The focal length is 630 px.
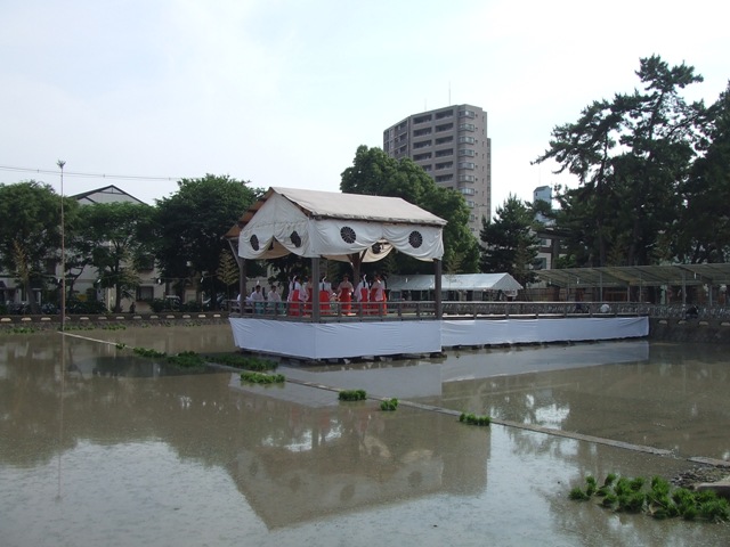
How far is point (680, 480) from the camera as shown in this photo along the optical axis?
685 cm

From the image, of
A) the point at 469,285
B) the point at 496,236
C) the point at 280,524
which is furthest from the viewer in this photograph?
the point at 496,236

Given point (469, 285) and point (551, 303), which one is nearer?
point (551, 303)

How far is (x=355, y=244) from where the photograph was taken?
18.1 m

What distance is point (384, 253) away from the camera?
23031mm

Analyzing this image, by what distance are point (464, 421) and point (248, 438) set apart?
3.49 m

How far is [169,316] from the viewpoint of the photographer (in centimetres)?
3669

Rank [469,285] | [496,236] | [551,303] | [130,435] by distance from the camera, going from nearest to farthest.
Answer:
[130,435] < [551,303] < [469,285] < [496,236]

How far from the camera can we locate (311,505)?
6105mm

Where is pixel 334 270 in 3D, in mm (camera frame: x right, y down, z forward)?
(-2168, -204, 44844)

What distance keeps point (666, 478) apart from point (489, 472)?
194 centimetres

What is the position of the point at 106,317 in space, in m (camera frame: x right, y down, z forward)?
(-14.18, 2.41, 34.31)

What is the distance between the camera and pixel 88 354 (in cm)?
2052

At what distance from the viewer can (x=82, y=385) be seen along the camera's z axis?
13.9 metres

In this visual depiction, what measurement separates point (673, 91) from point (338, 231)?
82.6 ft

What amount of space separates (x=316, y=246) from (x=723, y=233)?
22429 millimetres

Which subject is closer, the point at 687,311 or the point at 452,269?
the point at 687,311

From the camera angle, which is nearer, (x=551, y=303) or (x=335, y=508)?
(x=335, y=508)

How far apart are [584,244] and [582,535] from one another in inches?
1616

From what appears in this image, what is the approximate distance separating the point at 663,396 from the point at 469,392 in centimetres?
398

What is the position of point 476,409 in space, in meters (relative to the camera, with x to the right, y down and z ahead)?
(2.03, 2.49, 11.43)

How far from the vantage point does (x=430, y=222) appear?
19.8 m

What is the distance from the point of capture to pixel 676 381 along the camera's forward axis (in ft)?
50.4
